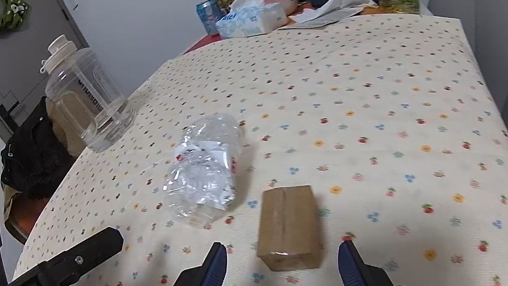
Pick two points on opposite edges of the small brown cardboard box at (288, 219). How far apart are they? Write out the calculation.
Physical size ≈ 5.0 cm
Endpoints: (287, 186), (291, 270)
Size in the image = √((291 − 287)² + (270 − 186)²) = 84 px
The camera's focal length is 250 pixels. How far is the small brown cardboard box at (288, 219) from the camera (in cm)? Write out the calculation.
Distance from the camera = focal length × physical size / size in the image = 250 × 5.0 / 84 = 14.9 cm
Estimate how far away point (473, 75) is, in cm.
21.3
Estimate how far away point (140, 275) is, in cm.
17.8
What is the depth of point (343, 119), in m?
0.221
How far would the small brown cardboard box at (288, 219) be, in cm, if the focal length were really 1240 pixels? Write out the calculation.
Distance from the camera = focal length × physical size / size in the image = 1240 × 5.0 / 84 = 73.8 cm
